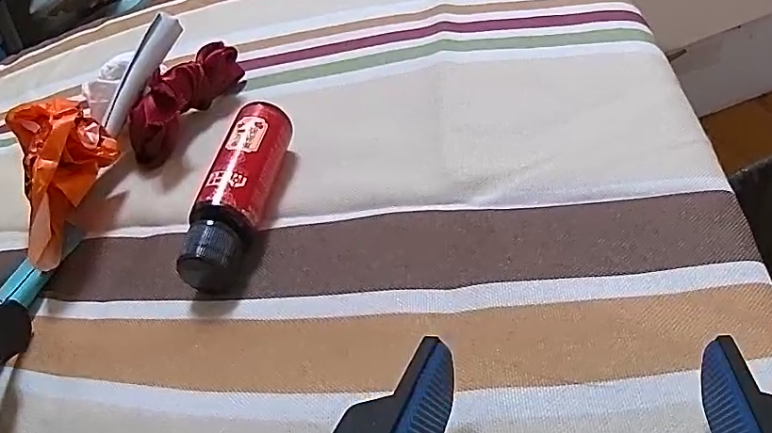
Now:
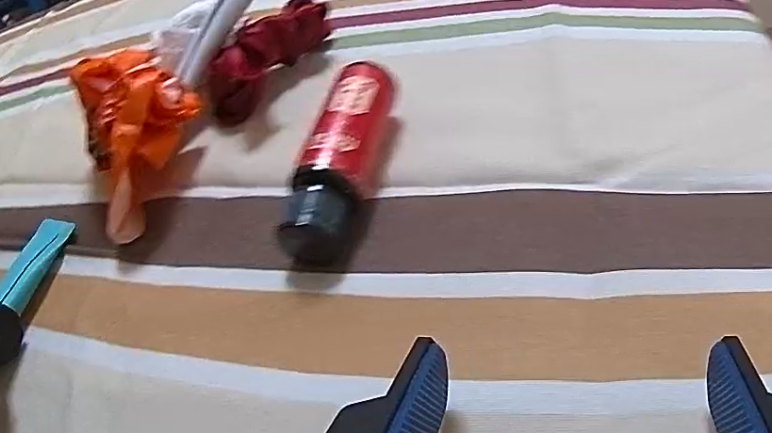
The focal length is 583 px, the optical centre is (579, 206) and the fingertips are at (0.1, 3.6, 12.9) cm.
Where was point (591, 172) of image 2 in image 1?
[463, 192]
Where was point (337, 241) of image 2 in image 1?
[231, 271]
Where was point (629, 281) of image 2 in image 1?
[488, 294]
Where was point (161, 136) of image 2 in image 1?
[79, 174]
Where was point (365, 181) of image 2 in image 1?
[257, 214]
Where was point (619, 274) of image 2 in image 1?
[480, 288]
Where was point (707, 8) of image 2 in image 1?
[597, 22]
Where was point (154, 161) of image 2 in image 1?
[71, 197]
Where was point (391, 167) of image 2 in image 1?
[284, 199]
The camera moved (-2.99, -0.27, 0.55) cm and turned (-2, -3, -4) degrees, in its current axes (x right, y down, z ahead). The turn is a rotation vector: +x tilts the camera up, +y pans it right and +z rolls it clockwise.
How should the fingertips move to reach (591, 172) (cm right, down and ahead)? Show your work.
In image 1: (463, 192)
Lens distortion: small
Corrected for the turn = (463, 192) rotated by (2, 3, 4) degrees = (496, 165)
Parallax in x = 496 - 591 = -95 px
Pixels from centre = 496 - 579 = -83 px
Depth = (focal length * move right - pixels from centre * move ahead) / parallax = (583 * (-2.99) - (-83) * 0.55) / (-95) = (-1743.17 - (-45.65)) / (-95) = -1697.52 / (-95) = 17.9 cm
Right of the camera = (x - centre x) * depth / focal length = (591 - 579) * 17.9 / 583 = 0.4 cm
Down from the camera = (y - centre y) * depth / focal length = (172 - 206) * 17.9 / 583 = -1.0 cm
From the fingertips = (right, down, depth) - fingertips = (0.4, -1.0, 17.9) - (0.1, 3.6, 12.9) = (0.3, -4.6, 5.0) cm
If I closed now, would that point be between the fingertips? no
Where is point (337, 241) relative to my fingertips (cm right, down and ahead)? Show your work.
In image 1: (231, 271)
Lens distortion: too large to triangulate
Depth ≈ 15.0 cm
Right of the camera ≈ -6.6 cm
Down from the camera ≈ 1.0 cm
From the fingertips = (right, down, depth) - fingertips = (-6.6, 1.0, 15.0) - (0.1, 3.6, 12.9) = (-6.7, -2.6, 2.1) cm
If I closed now, would that point be between the fingertips? no
